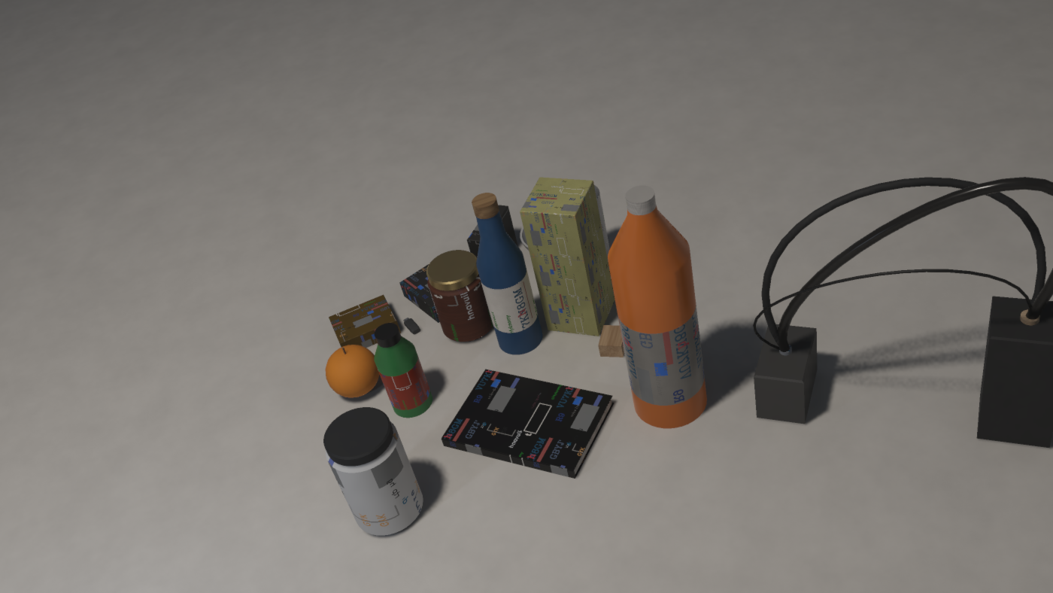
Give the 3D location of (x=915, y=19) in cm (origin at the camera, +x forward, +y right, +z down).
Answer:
(185.5, 67.1, -47.6)

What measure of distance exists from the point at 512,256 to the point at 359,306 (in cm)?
29.2

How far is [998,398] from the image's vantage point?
1125 mm

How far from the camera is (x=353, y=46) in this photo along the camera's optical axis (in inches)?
86.13

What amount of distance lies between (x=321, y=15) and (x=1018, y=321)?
1.68 m

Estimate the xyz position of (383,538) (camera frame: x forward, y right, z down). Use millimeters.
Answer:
(1227, -162, 276)

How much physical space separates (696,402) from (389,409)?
1.295ft

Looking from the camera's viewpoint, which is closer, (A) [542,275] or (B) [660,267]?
(B) [660,267]

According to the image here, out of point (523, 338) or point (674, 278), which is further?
point (523, 338)

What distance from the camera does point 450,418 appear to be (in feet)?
4.42

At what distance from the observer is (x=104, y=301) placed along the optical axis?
168.0 cm

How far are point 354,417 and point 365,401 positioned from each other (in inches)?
8.53

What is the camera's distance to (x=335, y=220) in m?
1.73

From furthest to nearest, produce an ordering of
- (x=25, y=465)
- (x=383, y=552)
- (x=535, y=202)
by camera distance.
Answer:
(x=25, y=465), (x=535, y=202), (x=383, y=552)

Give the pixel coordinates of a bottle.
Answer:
[401,372]

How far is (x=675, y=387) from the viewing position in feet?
4.02

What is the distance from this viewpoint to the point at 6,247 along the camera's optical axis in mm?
1854

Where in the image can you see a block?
(611, 342)

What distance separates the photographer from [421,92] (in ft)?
6.53
